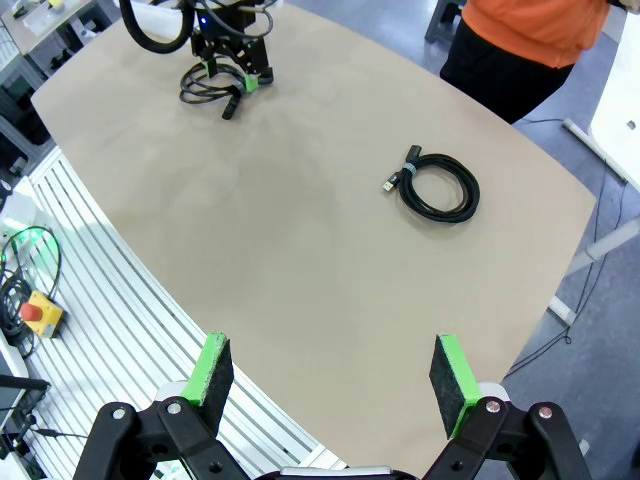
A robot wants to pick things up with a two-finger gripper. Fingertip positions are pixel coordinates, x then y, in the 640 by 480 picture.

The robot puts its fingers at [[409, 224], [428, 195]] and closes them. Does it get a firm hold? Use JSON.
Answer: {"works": true}

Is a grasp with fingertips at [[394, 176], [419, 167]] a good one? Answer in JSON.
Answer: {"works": false, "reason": "too_narrow"}

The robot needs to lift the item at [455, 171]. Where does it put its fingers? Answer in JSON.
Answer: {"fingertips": [[395, 164], [419, 178]]}

